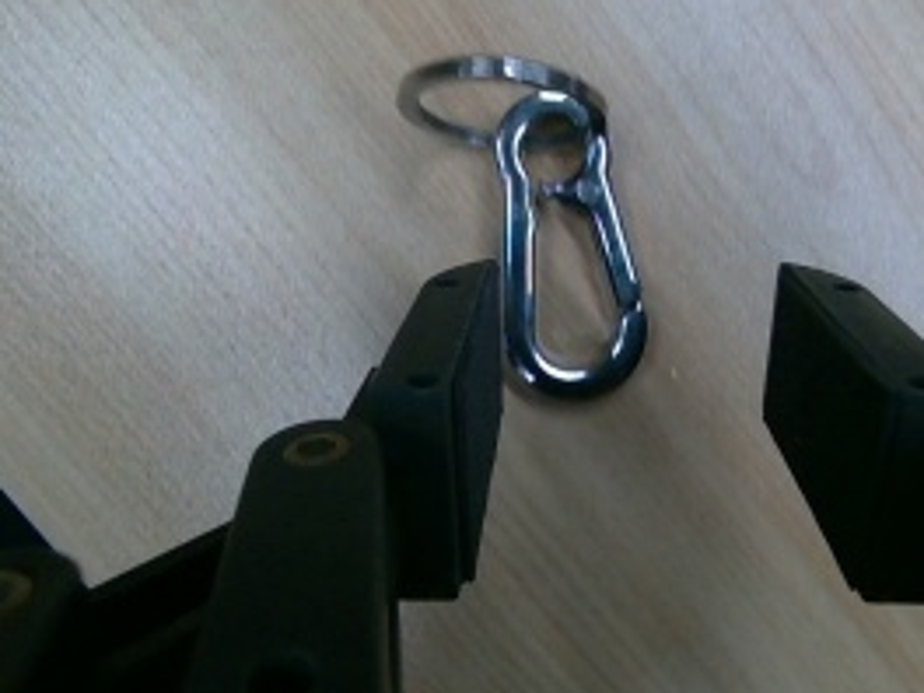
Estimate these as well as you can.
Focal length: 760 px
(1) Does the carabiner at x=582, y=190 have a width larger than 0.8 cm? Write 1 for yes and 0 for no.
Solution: 1
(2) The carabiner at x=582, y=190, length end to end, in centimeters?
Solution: 4.9 cm end to end.
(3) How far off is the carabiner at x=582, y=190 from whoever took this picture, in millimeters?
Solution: I'd estimate 123 mm.
